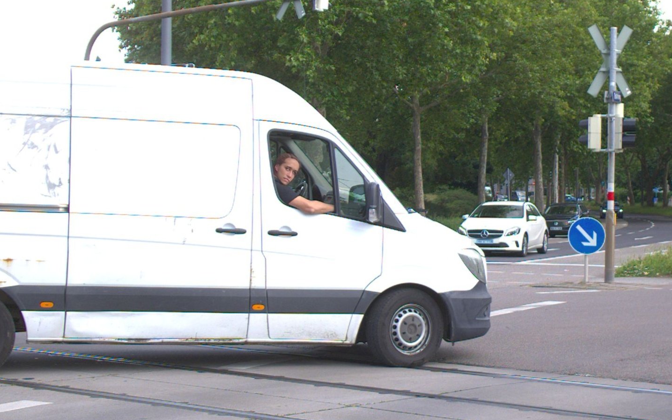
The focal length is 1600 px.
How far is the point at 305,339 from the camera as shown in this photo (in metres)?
13.5

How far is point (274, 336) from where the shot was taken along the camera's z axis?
43.9 ft

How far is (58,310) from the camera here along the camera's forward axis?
1284cm

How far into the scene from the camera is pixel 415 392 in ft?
40.3

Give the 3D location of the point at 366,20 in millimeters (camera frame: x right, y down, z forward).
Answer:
(1027, -6285, 53465)

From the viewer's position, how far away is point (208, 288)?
13.2 metres

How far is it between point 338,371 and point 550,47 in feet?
162

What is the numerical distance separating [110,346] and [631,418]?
14.4 feet

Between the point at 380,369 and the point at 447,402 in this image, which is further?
the point at 380,369

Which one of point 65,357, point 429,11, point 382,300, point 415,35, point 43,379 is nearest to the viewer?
point 43,379

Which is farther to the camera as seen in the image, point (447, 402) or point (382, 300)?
point (382, 300)

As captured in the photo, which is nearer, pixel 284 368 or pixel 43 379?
pixel 43 379

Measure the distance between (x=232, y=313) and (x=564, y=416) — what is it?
305 centimetres

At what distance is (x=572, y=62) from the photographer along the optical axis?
231 ft

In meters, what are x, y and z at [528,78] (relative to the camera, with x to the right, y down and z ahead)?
(7.59, -5.15, 63.02)

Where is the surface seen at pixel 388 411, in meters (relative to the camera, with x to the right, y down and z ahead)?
(0.37, 1.39, 11.16)

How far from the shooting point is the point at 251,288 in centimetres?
1331

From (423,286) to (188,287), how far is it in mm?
2030

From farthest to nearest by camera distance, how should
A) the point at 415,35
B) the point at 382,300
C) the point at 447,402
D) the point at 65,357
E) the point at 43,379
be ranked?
the point at 415,35 → the point at 65,357 → the point at 382,300 → the point at 43,379 → the point at 447,402

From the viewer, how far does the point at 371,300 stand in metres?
13.6

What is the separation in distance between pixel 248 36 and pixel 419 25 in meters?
4.92

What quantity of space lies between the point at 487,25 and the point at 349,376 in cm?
3728

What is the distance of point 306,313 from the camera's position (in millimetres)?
13442
